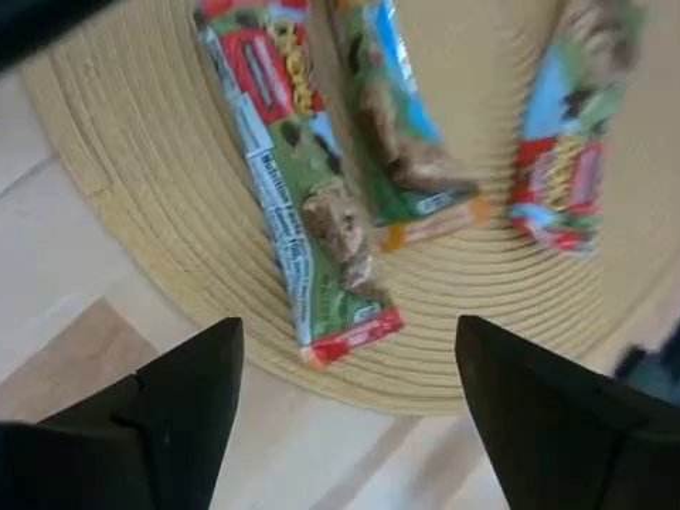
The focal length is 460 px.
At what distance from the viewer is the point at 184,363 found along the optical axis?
77 mm

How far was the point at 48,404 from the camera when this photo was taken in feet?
0.481

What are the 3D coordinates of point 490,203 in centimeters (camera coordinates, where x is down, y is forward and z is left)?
(-2.4, 21.4, -6.8)

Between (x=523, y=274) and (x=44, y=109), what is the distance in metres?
0.208

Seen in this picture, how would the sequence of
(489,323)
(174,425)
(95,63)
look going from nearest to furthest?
1. (174,425)
2. (489,323)
3. (95,63)

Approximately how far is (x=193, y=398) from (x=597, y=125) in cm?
20.5

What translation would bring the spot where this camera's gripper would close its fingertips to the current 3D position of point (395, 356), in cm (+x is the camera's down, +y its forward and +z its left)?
(2.4, 8.9, -2.1)

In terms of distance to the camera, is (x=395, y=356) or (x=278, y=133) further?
(x=395, y=356)

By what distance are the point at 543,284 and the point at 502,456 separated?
161 mm

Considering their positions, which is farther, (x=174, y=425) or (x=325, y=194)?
(x=325, y=194)

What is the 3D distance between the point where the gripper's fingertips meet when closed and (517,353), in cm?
3.8

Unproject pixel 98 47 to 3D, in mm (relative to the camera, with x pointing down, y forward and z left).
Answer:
(-67, 142, 78)

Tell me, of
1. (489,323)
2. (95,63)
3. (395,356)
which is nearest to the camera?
(489,323)

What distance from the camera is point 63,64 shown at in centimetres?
13.8

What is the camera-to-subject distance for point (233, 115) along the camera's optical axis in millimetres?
162

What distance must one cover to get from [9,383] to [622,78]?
0.868 feet

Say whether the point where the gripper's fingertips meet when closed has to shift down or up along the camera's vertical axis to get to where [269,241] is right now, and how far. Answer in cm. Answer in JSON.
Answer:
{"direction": "up", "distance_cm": 2.5}

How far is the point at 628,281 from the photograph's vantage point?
0.852ft

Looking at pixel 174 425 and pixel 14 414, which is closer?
pixel 174 425

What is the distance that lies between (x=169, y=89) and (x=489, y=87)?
0.456 feet

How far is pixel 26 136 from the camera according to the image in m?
0.138

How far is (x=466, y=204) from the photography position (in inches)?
6.80

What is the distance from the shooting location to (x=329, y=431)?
7.48 inches

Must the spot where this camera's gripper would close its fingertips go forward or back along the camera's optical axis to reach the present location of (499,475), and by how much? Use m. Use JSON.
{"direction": "back", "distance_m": 0.020}

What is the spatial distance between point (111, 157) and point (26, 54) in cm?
3.8

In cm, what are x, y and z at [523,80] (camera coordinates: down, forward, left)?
(-8.1, 21.7, -8.4)

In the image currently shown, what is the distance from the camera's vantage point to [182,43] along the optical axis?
0.504 feet
